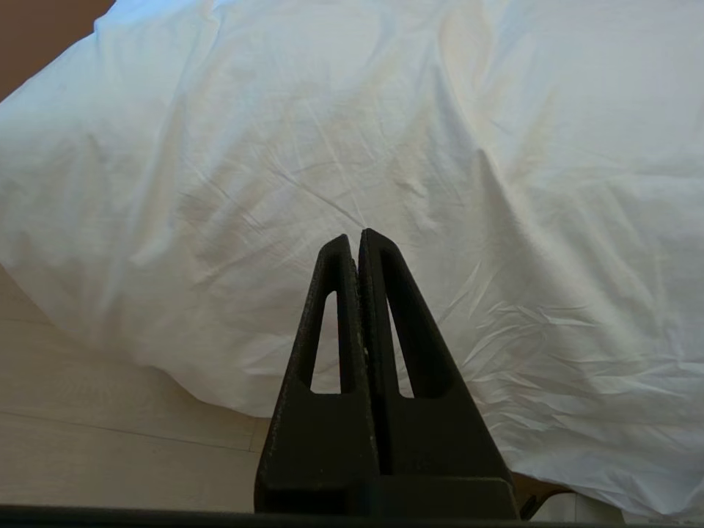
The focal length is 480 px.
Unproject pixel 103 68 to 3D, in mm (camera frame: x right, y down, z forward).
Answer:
(-261, -206, 482)

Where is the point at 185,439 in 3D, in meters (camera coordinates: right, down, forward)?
(-0.294, 0.309, 0.816)

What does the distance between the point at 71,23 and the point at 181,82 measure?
1.429 meters

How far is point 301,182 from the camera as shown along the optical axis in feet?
1.497

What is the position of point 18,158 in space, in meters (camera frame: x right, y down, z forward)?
(-0.356, -0.114, 0.483)

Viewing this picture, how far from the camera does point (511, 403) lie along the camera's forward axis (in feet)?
1.779

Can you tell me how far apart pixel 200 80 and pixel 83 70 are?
13.6 cm

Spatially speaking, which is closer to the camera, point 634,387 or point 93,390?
point 634,387

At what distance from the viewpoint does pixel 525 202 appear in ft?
1.416

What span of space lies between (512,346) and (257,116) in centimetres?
34.4

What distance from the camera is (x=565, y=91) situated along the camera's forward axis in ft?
1.464

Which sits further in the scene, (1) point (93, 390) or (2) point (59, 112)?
(1) point (93, 390)

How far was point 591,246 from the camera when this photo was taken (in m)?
0.435

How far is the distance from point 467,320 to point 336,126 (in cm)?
22.9

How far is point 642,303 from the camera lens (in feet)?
1.447

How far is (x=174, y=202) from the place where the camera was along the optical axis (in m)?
0.473

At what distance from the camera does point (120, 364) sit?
2.987 ft

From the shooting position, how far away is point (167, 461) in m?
0.790

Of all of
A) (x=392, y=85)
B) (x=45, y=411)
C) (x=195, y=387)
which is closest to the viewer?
(x=392, y=85)

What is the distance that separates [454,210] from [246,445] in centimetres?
58.3

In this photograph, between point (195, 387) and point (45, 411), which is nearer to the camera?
point (195, 387)

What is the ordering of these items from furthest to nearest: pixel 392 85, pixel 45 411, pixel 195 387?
pixel 45 411 → pixel 195 387 → pixel 392 85

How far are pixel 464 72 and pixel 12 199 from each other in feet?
1.632
